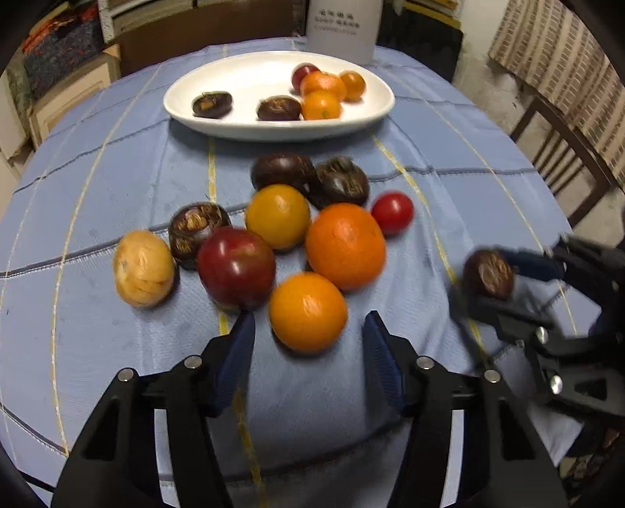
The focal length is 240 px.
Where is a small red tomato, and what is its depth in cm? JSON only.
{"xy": [393, 208], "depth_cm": 14.1}
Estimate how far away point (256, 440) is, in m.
0.093
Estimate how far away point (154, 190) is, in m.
0.164
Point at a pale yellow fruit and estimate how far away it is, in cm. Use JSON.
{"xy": [144, 269], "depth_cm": 10.1}
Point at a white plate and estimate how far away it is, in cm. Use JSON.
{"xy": [252, 76], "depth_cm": 26.0}
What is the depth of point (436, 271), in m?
0.146
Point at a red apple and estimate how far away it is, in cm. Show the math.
Position in the image: (235, 260)
Edge pixels: (233, 306), (238, 228)
Size in pixels = sqrt((238 - 233)^2 + (306 - 228)^2) = 78 px
Physical size: about 3.7 cm
Depth = focal length * physical size / size in pixels = 240 * 3.7 / 78 = 11.4 cm
